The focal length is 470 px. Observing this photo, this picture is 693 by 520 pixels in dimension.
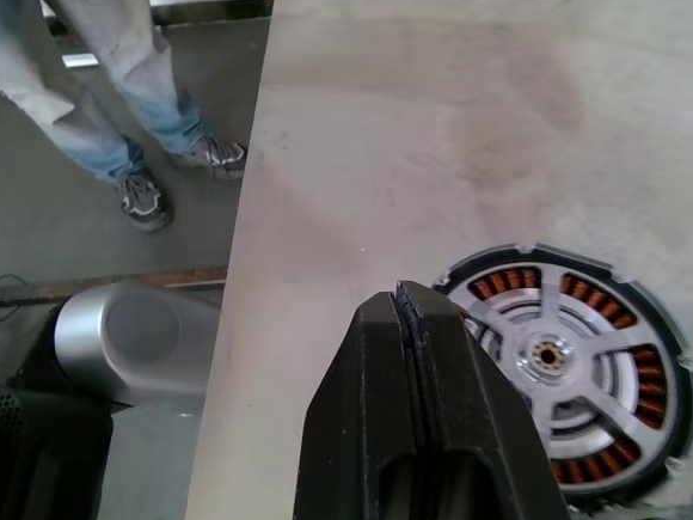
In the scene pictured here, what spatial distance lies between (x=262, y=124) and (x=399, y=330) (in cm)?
22.2

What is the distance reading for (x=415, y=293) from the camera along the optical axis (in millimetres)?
85

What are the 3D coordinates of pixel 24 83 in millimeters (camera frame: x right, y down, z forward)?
(-587, -323, 859)

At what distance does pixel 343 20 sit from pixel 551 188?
0.185 metres

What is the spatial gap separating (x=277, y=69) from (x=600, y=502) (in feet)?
0.905

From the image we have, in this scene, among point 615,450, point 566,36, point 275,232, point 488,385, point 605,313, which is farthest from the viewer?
point 566,36

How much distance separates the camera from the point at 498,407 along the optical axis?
63 mm

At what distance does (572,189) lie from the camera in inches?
8.66

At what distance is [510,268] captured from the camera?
0.574ft

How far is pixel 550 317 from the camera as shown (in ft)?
0.537

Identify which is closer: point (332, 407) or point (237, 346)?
point (332, 407)

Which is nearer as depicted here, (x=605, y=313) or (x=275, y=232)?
(x=605, y=313)

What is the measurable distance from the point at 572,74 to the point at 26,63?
3.097 feet

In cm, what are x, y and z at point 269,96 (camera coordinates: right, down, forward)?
(-4.6, -9.8, 28.4)

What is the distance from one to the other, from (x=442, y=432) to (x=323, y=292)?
6.00 inches

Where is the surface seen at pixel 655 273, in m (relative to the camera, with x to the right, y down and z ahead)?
(0.128, 0.005, 0.191)

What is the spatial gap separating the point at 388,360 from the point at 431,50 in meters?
0.264

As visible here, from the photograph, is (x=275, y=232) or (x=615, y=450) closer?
(x=615, y=450)

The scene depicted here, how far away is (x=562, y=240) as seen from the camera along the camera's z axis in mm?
206

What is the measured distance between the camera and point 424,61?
28.3 cm

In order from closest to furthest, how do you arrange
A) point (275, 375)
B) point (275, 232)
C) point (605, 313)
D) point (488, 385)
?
point (488, 385) < point (605, 313) < point (275, 375) < point (275, 232)

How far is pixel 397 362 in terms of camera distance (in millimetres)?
69

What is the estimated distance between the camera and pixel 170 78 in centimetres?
98.2
